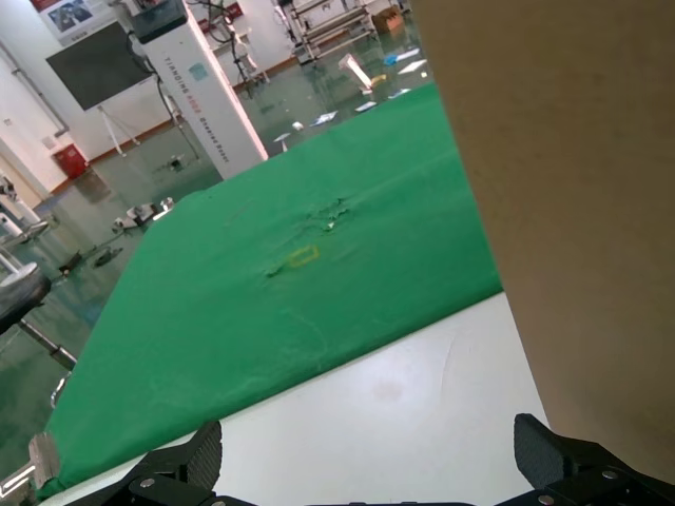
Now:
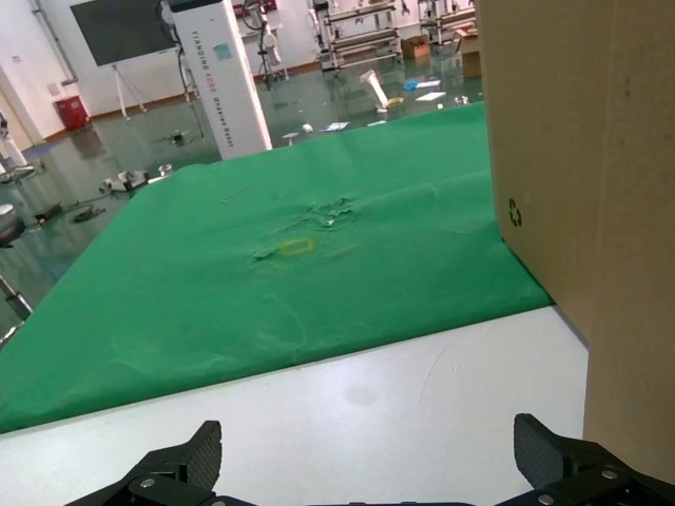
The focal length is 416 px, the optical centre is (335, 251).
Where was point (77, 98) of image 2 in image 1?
[72, 146]
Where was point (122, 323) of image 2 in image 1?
[156, 363]
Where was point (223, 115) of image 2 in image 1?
[212, 133]
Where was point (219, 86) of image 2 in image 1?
[203, 106]
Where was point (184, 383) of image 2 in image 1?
[222, 410]
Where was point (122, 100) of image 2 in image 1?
[115, 138]
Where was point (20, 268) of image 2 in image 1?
[57, 320]
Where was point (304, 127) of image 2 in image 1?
[294, 125]
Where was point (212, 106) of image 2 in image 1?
[200, 127]
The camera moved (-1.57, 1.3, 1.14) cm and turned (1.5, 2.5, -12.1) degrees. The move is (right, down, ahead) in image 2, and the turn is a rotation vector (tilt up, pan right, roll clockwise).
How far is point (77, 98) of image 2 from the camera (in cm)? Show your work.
In image 1: (72, 146)
Lens distortion: small
With the camera's turn undone = (72, 146) rotated by (-1.5, -2.5, 12.1) degrees = (76, 99)
Parallax in x = 76 - 77 = -1 px, too small to triangulate
Estimated depth ≈ 582.8 cm
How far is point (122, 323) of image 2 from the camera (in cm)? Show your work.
In image 1: (156, 363)
Lens distortion: small
With the camera's turn undone = (156, 363) rotated by (-1.5, -2.5, 12.1) degrees = (112, 334)
Parallax in y = 334 - 323 = 11 px
Pixels from centre = 334 - 251 = 83 px
Depth = (focal length · move down - pixels from centre · move ahead) / parallax = (416 · 1.3 - 83 · 1.14) / 11 = (540.8 - 94.62) / 11 = 446.18 / 11 = 40.6 cm
